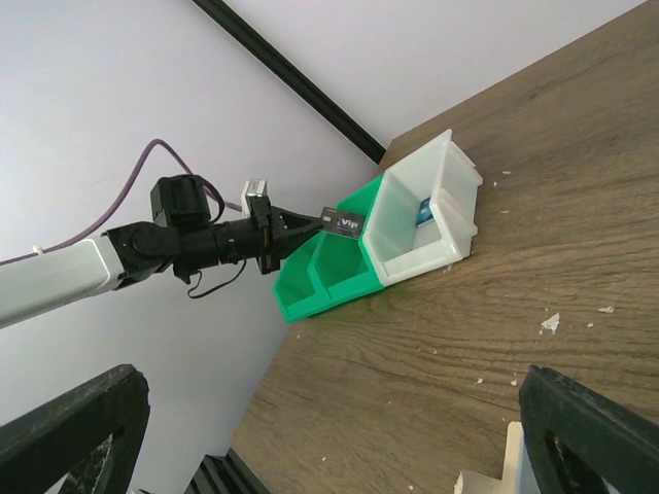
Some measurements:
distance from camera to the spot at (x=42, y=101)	65.4cm
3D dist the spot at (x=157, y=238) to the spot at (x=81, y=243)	7.7cm
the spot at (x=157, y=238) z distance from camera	47.1cm
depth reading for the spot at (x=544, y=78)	56.2cm
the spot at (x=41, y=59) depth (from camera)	66.0cm
